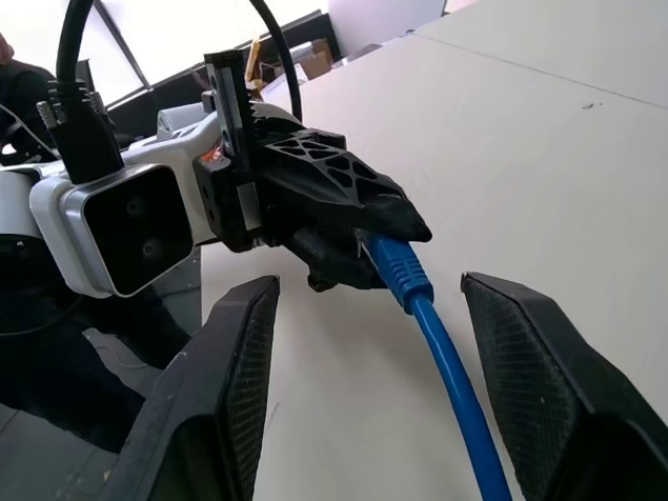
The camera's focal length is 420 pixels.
Which object lies further away from the lens, point (x=483, y=87) or point (x=320, y=457)? Tell me briefly.
Answer: My answer is point (x=483, y=87).
Please report the distance between the lens and point (x=405, y=468). Tell me briefly.
Answer: Roughly 18.7 cm.
Say whether point (x=84, y=273) is located less than 7.9 cm from the camera that shot this. Answer yes or no.
Answer: no
Not the pixel distance, the real one: how far is point (x=84, y=273) from point (x=328, y=440)? Tell me briefly.
Answer: That's roughly 13.8 cm.
